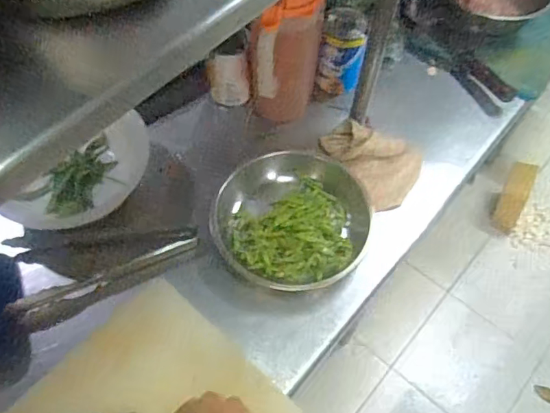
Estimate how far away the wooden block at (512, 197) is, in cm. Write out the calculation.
Opposite edges: (530, 163), (498, 230)
Actual size ≈ 23.4 cm
Size in the image = √((530 - 498)² + (230 - 163)²) = 74 px
Focal length ≈ 510 px
Distance = focal length × actual size / size in the image = 510 × 23.4 / 74 = 161.3 cm
